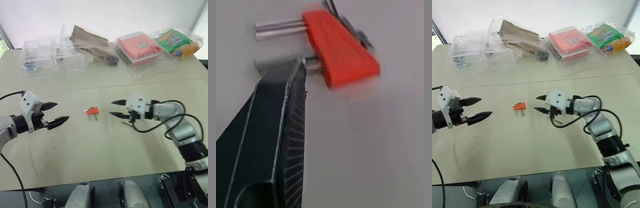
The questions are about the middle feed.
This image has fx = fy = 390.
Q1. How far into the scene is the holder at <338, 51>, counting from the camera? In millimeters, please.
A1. 199

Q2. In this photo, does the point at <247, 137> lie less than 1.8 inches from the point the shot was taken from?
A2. No.

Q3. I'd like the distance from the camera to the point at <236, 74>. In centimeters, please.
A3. 18.6

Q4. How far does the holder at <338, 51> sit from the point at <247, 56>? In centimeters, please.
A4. 4.7

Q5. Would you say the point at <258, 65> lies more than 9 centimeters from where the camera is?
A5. Yes.

